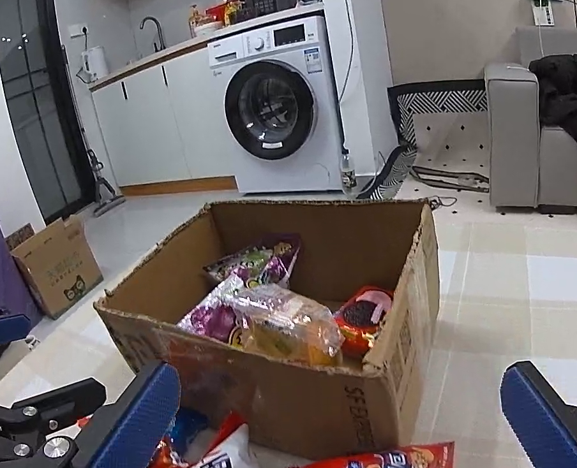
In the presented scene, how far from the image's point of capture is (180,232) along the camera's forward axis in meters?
0.343

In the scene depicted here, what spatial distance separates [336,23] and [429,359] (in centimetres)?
181.2

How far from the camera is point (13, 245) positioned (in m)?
1.550

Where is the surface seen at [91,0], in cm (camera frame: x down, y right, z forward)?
(-185.0, -162.5, 241.9)

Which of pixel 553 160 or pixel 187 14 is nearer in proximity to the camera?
pixel 553 160

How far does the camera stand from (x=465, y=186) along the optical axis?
1.795 meters

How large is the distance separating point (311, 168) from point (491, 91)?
3.519ft

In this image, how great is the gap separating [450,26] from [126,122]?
222.2cm

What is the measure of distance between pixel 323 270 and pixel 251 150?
5.985ft

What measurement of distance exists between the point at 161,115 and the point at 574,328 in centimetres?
257.6

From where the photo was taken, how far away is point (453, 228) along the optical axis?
1.541 feet

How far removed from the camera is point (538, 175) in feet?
4.289

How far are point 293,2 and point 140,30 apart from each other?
56.63 inches

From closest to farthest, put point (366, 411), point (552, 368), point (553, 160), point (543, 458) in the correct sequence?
point (543, 458) → point (366, 411) → point (552, 368) → point (553, 160)

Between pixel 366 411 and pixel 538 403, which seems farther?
pixel 366 411

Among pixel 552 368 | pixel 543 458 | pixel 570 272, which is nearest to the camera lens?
pixel 543 458

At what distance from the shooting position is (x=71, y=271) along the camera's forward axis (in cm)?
157.4

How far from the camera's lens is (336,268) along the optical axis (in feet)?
1.143

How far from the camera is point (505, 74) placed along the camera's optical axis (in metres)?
1.284

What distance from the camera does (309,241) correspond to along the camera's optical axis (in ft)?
1.142

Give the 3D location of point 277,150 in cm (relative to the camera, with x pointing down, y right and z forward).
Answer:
(-43.4, -6.0, 202.3)

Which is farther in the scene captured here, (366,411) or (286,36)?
(286,36)

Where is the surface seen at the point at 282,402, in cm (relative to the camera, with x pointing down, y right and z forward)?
(9.0, -0.5, 19.9)
